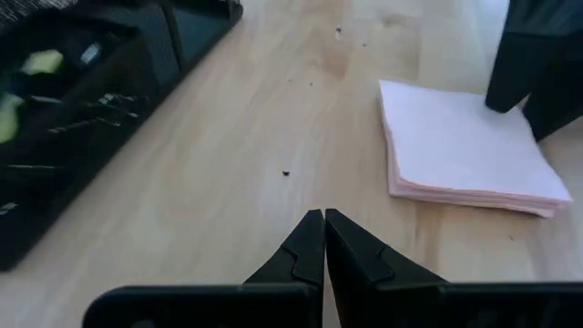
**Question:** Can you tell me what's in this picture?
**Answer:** A stack of pale pink square paper sits on a light wooden surface near black gripper parts, with a blurry black tray holding some items at the upper left.

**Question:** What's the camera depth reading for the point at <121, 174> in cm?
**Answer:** about 12.8 cm

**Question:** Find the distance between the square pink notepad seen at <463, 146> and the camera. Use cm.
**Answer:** about 14.0 cm

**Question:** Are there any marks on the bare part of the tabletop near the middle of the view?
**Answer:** Yes, there is a small dark speck on the wood there.

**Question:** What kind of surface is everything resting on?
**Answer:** Everything is resting on a light-coloured wooden surface.

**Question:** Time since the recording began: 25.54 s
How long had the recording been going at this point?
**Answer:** 25.54 s

